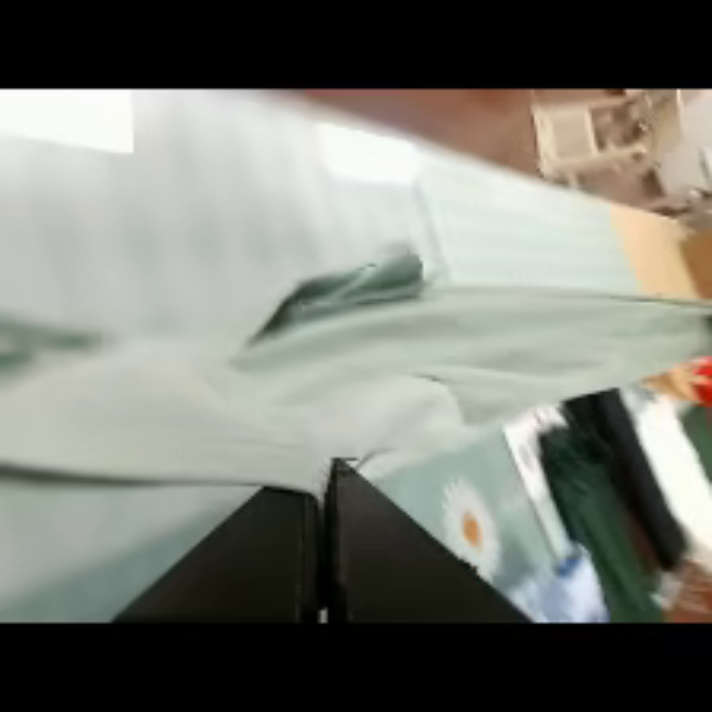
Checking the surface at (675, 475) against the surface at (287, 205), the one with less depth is the surface at (287, 205).
